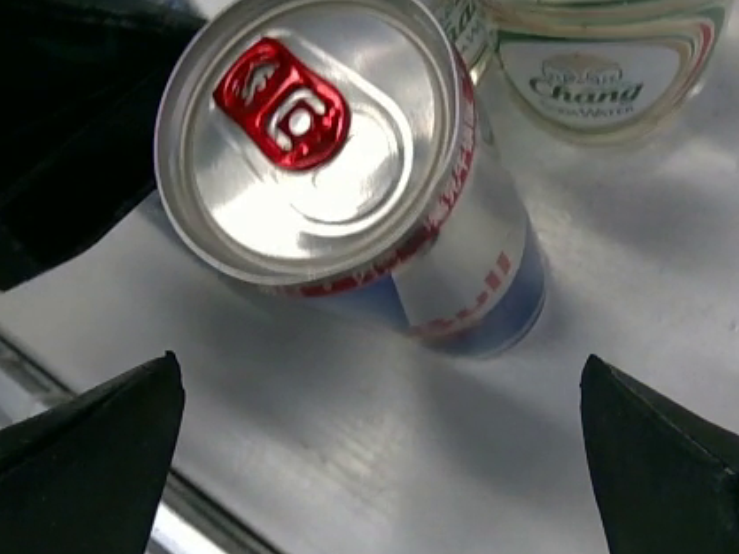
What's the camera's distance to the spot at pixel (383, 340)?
about 0.236 m

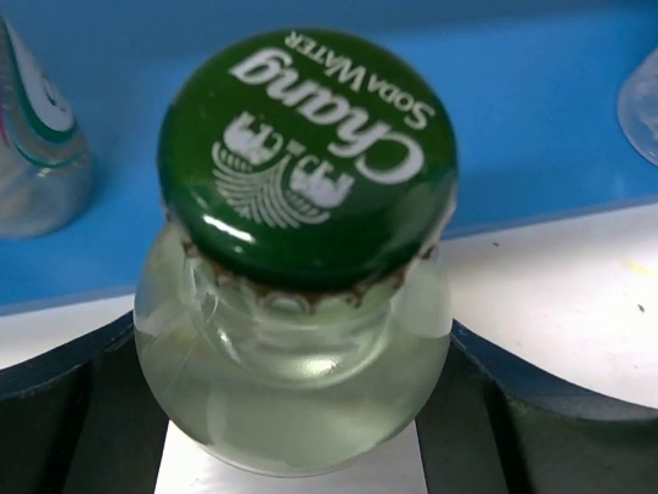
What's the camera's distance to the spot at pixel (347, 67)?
about 0.071 m

